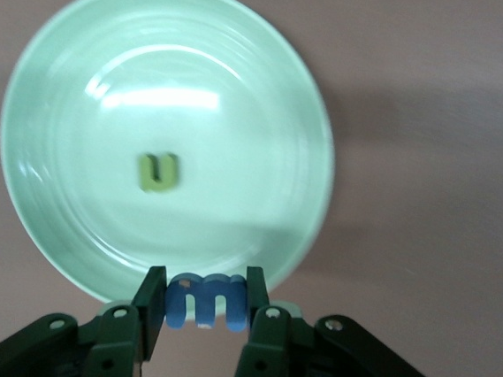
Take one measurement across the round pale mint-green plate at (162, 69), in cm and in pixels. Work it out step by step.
Real size ~ 19.7 cm
Opposite edges: (1, 150), (329, 125)
Size in pixels = sqrt((329 - 1)**2 + (150 - 125)**2) = 329 px
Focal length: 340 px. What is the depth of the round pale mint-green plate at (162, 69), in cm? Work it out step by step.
Depth = focal length * real size / size in pixels = 340 * 19.7 / 329 = 20.4 cm
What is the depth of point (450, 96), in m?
0.194
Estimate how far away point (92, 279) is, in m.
0.227
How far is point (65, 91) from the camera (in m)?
0.216
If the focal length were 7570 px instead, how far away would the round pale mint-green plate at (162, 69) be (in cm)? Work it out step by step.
Depth = focal length * real size / size in pixels = 7570 * 19.7 / 329 = 453.3 cm
